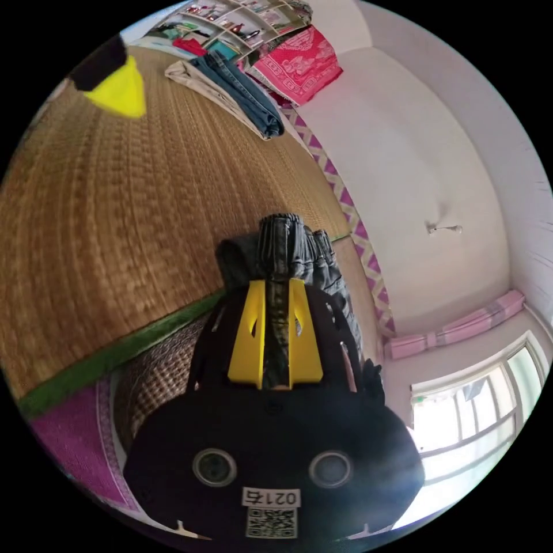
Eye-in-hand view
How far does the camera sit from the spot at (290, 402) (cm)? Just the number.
4.6
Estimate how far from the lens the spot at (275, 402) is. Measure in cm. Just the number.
4.7
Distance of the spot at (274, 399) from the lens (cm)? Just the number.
4.7
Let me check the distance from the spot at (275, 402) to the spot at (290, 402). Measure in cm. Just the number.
0.5
